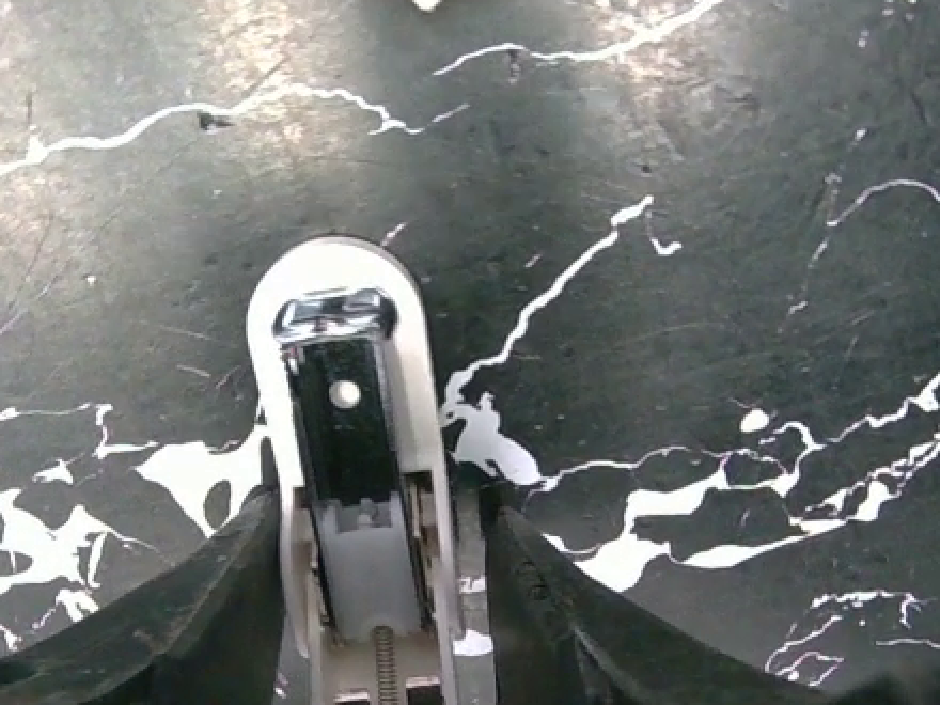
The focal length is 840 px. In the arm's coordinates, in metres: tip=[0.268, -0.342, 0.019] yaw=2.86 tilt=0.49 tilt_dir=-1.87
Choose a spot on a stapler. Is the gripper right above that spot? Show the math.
Stapler: at (349, 406)
Where the gripper would land: (384, 528)
Offset right in the picture ≈ -0.005 m
Offset up in the picture ≈ 0.028 m
Picture right, in the arm's axes = (cos(yaw), sin(yaw)) = (cos(2.86), sin(2.86)) = (-0.961, 0.278)
Picture up, in the arm's axes = (-sin(yaw), cos(yaw)) = (-0.278, -0.961)
Move = offset right × picture right + offset up × picture up = -0.005 × (-0.961, 0.278) + 0.028 × (-0.278, -0.961) = (-0.003, -0.028) m
Target = tip + move = (0.268, -0.342) + (-0.003, -0.028) = (0.265, -0.370) m
Length of the move = √((-0.003)² + (-0.028)²) = 0.028 m
Lined up (within 0.02 m)? 0.028 ≥ 0.02, so no
